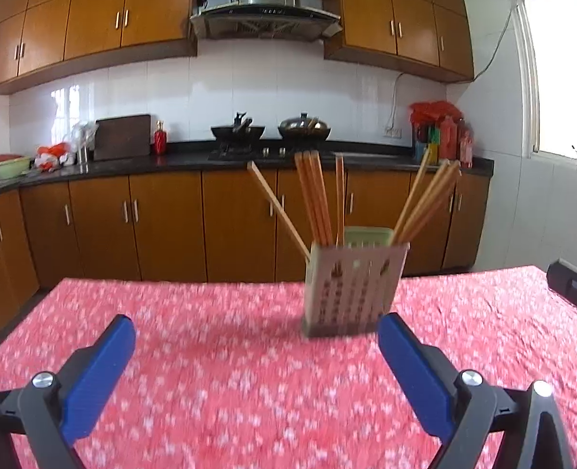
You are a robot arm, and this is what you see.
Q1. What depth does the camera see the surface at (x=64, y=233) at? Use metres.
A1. 1.319 metres

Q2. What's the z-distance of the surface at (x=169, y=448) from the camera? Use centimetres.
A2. 21.2 centimetres

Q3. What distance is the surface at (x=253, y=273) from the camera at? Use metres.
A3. 1.624 metres

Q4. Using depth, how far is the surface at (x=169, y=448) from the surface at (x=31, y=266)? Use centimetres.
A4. 182.7 centimetres

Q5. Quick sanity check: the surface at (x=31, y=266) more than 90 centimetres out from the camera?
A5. yes

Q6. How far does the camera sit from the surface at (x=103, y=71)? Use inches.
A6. 60.8 inches

